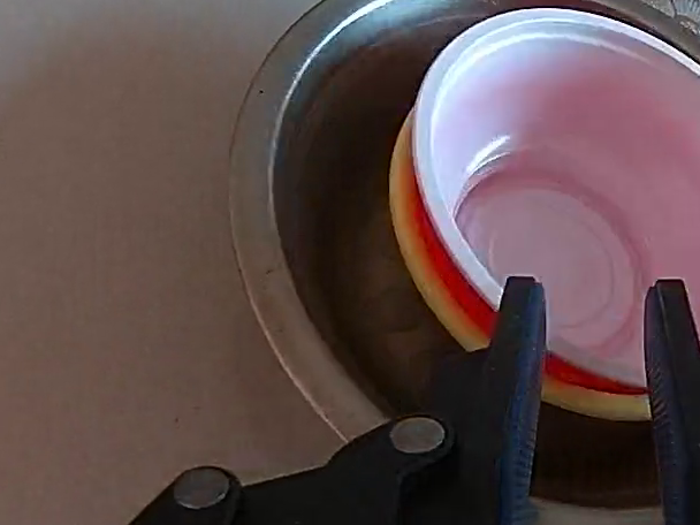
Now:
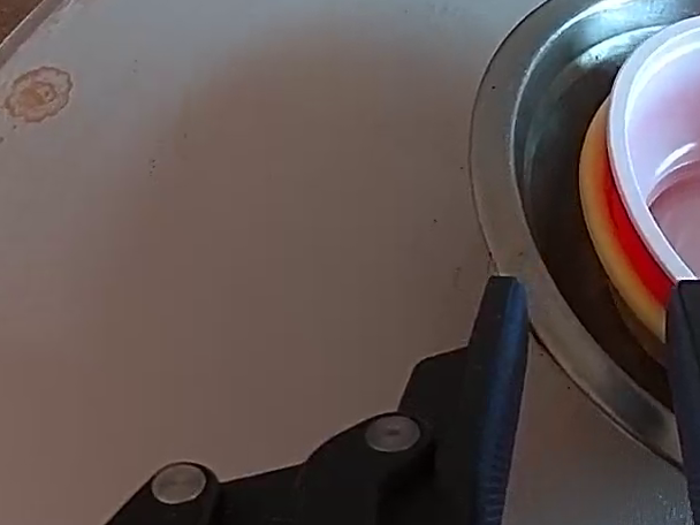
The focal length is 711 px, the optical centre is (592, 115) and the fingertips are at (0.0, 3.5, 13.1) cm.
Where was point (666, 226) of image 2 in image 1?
[471, 225]
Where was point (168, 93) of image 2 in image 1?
out of view
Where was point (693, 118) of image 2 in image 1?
[507, 112]
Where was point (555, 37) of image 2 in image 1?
[333, 34]
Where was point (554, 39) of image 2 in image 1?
[332, 37]
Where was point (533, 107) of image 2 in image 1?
[304, 109]
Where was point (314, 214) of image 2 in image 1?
[107, 209]
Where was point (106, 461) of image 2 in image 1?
out of view
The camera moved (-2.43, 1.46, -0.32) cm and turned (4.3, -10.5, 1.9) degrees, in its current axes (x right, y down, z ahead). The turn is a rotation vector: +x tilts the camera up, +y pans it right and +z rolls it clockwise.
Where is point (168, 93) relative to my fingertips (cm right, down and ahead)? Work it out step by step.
Same point in image 1: out of view, so can't triangulate
Estimated depth ≈ 20.5 cm
Right of the camera ≈ -14.0 cm
Down from the camera ≈ -0.7 cm
Offset = (right, down, depth) - fingertips = (-14.0, -0.7, 20.5) - (0.0, 3.5, 13.1) = (-14.0, -4.2, 7.4) cm
Is that point where the fingertips would close? no
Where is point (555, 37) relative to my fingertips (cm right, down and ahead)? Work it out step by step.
Same point in image 1: (333, 34)
Lens distortion: too large to triangulate
Estimated depth ≈ 18.7 cm
Right of the camera = (x - centre x) × depth / focal length = (555 - 592) × 18.7 / 711 = -1.0 cm
Down from the camera = (y - centre y) × depth / focal length = (37 - 115) × 18.7 / 711 = -2.1 cm
Offset = (right, down, depth) - fingertips = (-1.0, -2.1, 18.7) - (0.0, 3.5, 13.1) = (-1.0, -5.6, 5.6) cm
Is that point where the fingertips would close? no
